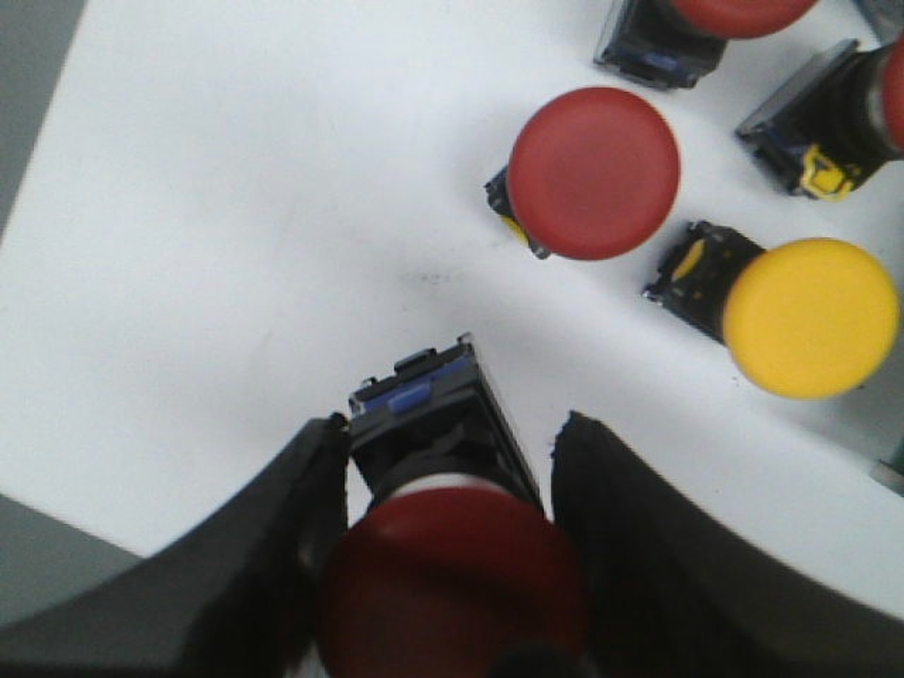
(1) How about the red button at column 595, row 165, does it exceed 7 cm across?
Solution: no
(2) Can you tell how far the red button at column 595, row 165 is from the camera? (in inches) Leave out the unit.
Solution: 6.1
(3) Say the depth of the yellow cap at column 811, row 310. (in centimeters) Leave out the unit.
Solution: 16.0
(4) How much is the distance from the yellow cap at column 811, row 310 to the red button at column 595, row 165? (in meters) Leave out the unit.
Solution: 0.060
